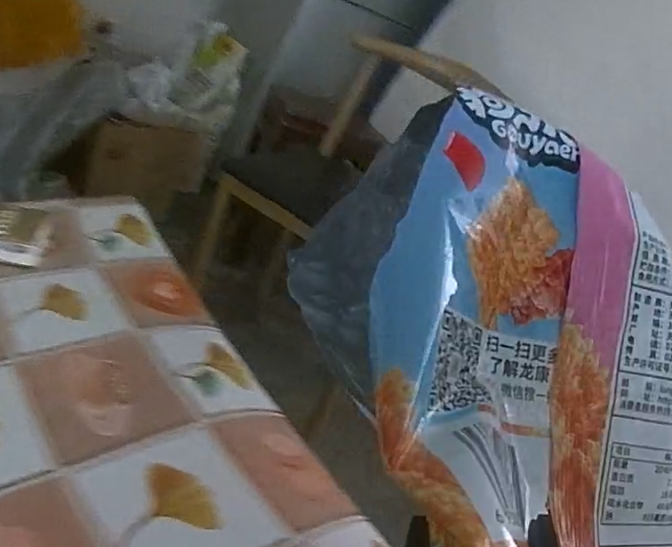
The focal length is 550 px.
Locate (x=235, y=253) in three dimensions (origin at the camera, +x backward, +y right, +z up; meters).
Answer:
(-1.535, -0.286, 0.065)

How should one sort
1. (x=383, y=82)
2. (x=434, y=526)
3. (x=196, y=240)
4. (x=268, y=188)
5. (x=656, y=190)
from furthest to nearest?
(x=383, y=82) > (x=196, y=240) > (x=656, y=190) > (x=268, y=188) > (x=434, y=526)

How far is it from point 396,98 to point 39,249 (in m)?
1.48

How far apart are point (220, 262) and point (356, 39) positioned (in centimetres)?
68.1

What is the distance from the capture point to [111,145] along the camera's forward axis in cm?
134.1

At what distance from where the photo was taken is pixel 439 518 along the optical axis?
95 mm

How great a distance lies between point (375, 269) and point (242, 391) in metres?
0.27

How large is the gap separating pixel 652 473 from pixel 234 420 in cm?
28.2

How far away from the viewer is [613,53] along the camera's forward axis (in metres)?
1.21

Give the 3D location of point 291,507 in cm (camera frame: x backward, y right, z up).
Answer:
(-30.1, -3.1, -13.4)

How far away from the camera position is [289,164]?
3.531 feet

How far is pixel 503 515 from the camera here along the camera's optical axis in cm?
9.8

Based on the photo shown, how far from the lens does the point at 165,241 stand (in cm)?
146.2

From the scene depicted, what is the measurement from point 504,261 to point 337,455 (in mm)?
957

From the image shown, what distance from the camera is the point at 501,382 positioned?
0.398 feet

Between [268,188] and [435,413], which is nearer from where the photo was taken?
[435,413]

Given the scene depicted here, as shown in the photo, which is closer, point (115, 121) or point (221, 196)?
point (221, 196)

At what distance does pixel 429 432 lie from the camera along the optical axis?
11.0cm

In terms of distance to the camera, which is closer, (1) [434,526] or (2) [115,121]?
(1) [434,526]

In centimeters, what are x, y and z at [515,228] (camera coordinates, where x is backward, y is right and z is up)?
(-14.0, 4.7, 1.3)

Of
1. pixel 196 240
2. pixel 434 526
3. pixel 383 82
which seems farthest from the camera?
pixel 383 82

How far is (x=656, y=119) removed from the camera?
111.3cm

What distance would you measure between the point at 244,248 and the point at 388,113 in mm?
651
